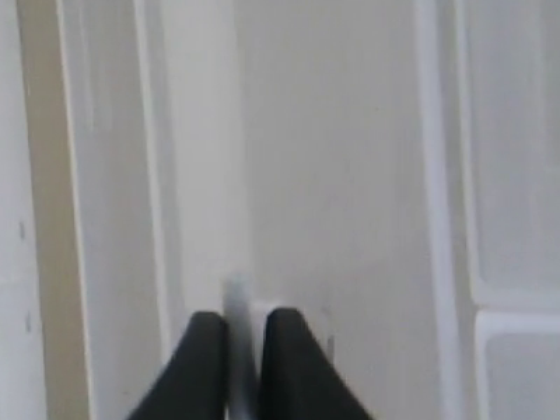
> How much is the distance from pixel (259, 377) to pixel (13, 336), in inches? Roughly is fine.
5
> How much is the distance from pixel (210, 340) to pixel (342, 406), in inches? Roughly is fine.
1
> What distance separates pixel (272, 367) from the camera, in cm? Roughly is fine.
10
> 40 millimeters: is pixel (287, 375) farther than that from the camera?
Yes.
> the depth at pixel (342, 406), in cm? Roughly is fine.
9
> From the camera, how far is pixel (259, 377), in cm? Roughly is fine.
10
